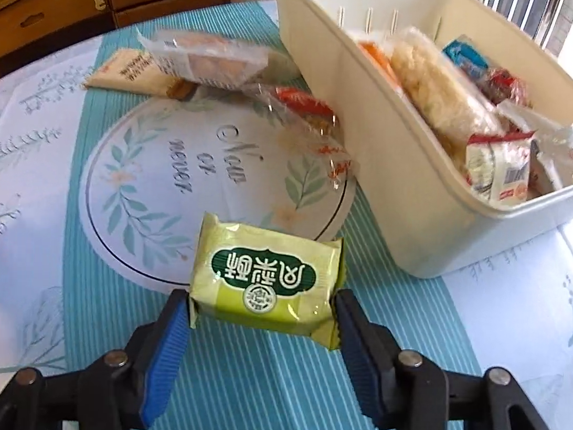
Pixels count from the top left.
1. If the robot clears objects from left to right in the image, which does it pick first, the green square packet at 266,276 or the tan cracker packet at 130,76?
the tan cracker packet
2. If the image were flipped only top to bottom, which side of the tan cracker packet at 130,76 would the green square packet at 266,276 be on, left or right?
right
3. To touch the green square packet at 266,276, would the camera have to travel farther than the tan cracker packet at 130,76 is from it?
no
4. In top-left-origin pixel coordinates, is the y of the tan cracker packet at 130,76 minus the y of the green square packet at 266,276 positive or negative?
negative
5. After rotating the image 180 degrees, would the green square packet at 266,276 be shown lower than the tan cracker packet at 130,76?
no
